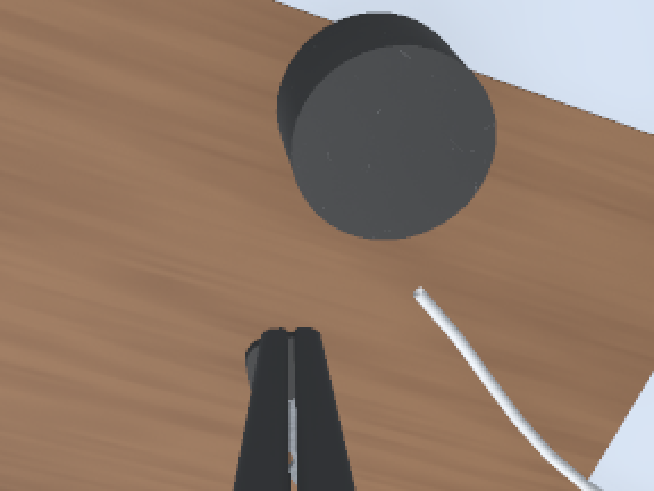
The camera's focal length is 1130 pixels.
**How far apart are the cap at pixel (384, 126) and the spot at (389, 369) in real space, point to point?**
Straight line: 0.092 m.

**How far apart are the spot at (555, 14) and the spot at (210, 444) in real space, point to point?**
Straight line: 0.156 m.

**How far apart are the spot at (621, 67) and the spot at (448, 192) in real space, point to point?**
Straight line: 0.064 m.

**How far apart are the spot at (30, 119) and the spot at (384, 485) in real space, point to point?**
Straight line: 0.157 m.

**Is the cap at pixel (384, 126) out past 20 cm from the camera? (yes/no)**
yes

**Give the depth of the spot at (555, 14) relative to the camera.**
Roughly 0.294 m.

